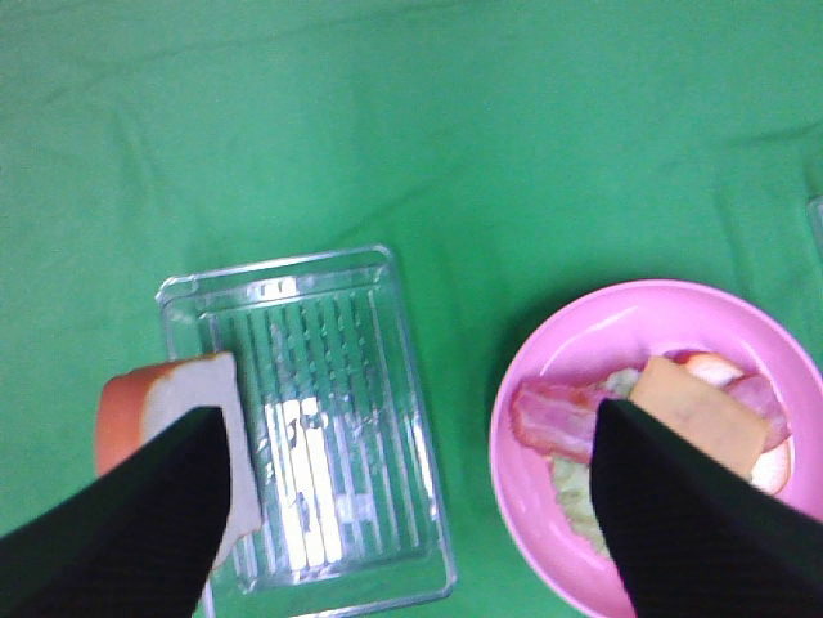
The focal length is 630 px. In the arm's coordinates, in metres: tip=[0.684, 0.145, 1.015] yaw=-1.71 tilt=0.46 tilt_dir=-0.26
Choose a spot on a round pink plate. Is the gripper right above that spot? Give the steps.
Round pink plate: at (605, 334)
Where the gripper would land: (373, 373)
Gap right in the picture ≈ 0.147 m
Gap up in the picture ≈ 0.027 m
Picture right, in the arm's axes = (cos(yaw), sin(yaw)) = (cos(-1.71), sin(-1.71)) = (-0.139, -0.990)
Picture up, in the arm's axes = (-sin(yaw), cos(yaw)) = (0.990, -0.139)
Move = gap right · picture right + gap up · picture up = 0.147 · (-0.139, -0.990) + 0.027 · (0.990, -0.139) = (0.006, -0.149) m
New position = tip + move = (0.684, 0.145) + (0.006, -0.149) = (0.690, -0.004) m
Length of the move = √(0.006² + (-0.149)²) = 0.149 m
Lined up (within 0.02 m)? 0.149 ≥ 0.02, so no
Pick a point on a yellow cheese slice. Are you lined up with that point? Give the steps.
Yellow cheese slice: at (710, 419)
Where the gripper would land: (373, 373)
Gap right in the picture ≈ 0.196 m
Gap up in the picture ≈ -0.022 m
Picture right, in the arm's axes = (cos(yaw), sin(yaw)) = (cos(-1.71), sin(-1.71)) = (-0.139, -0.990)
Picture up, in the arm's axes = (-sin(yaw), cos(yaw)) = (0.990, -0.139)
Move = gap right · picture right + gap up · picture up = 0.196 · (-0.139, -0.990) + (-0.022) · (0.990, -0.139) = (-0.049, -0.191) m
New position = tip + move = (0.684, 0.145) + (-0.049, -0.191) = (0.635, -0.046) m
Length of the move = √((-0.049)² + (-0.191)²) = 0.197 m
Lined up (within 0.02 m)? 0.197 ≥ 0.02, so no
